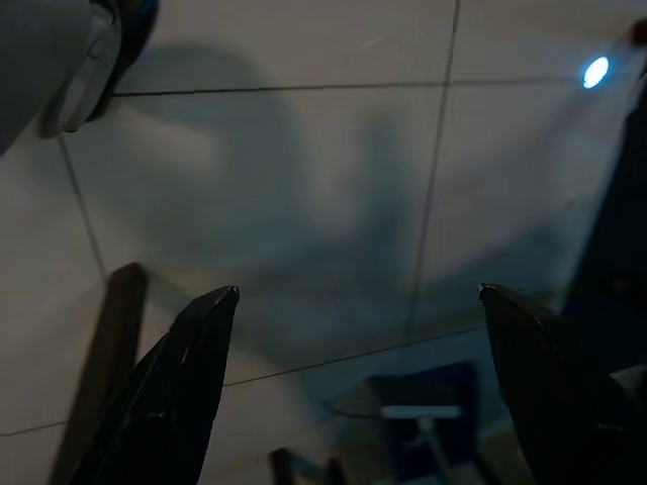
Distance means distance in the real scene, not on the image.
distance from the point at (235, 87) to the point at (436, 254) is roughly 51 cm
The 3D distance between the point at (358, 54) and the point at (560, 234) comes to 64 cm.
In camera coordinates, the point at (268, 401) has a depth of 86 cm.
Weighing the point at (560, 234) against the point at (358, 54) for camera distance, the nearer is the point at (358, 54).
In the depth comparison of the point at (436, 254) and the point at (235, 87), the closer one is the point at (235, 87).
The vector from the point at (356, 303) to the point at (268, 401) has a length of 28 cm.
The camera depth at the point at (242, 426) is 87 cm.
